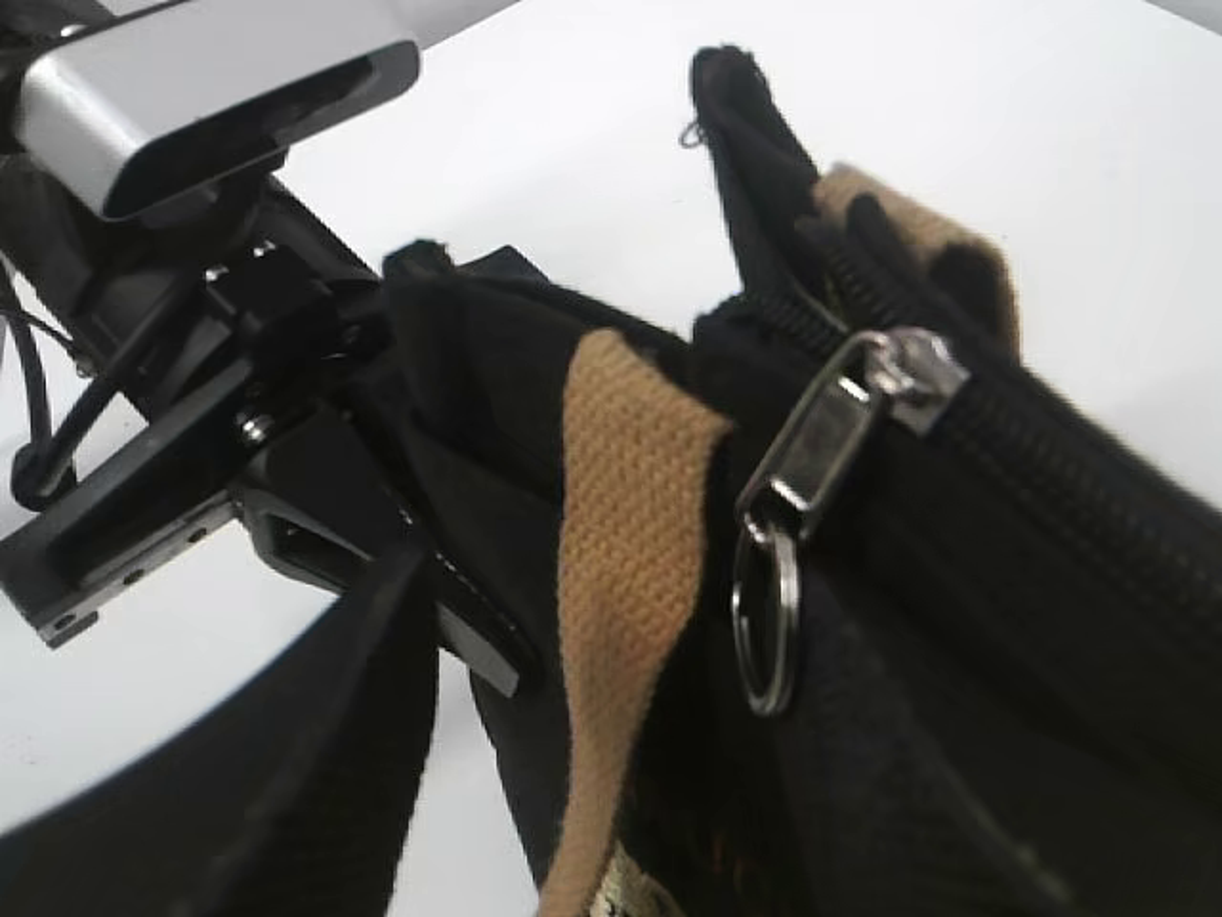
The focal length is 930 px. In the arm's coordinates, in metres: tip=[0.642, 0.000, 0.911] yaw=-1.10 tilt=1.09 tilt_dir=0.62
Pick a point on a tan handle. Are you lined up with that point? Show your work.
Tan handle: at (623, 556)
Where the gripper would land if lowered vertically: (631, 660)
Error right in the picture ≈ 0.002 m
Error up in the picture ≈ 0.013 m
Picture right, in the arm's axes = (cos(yaw), sin(yaw)) = (cos(-1.10), sin(-1.10)) = (0.454, -0.891)
Picture up, in the arm's axes = (-sin(yaw), cos(yaw)) = (0.891, 0.454)
Move = error right * picture right + error up * picture up = 0.002 * (0.454, -0.891) + 0.013 * (0.891, 0.454) = (0.012, 0.004) m
New position = tip + move = (0.642, 0.000) + (0.012, 0.004) = (0.654, 0.004) m
Length of the move = sqrt(0.012^2 + 0.004^2) = 0.013 m
Lined up (within 0.02 m)? 0.013 < 0.02, so yes
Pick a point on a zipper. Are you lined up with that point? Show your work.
Zipper: at (842, 428)
Where the gripper would land if lowered vertically: (631, 660)
Error right in the picture ≈ 0.034 m
Error up in the picture ≈ 0.011 m
Picture right, in the arm's axes = (cos(yaw), sin(yaw)) = (cos(-1.10), sin(-1.10)) = (0.454, -0.891)
Picture up, in the arm's axes = (-sin(yaw), cos(yaw)) = (0.891, 0.454)
Move = error right * picture right + error up * picture up = 0.034 * (0.454, -0.891) + 0.011 * (0.891, 0.454) = (0.025, -0.025) m
New position = tip + move = (0.642, 0.000) + (0.025, -0.025) = (0.667, -0.025) m
Length of the move = sqrt(0.025^2 + (-0.025)^2) = 0.035 m
Lined up (within 0.02 m)? 0.035 >= 0.02, so no
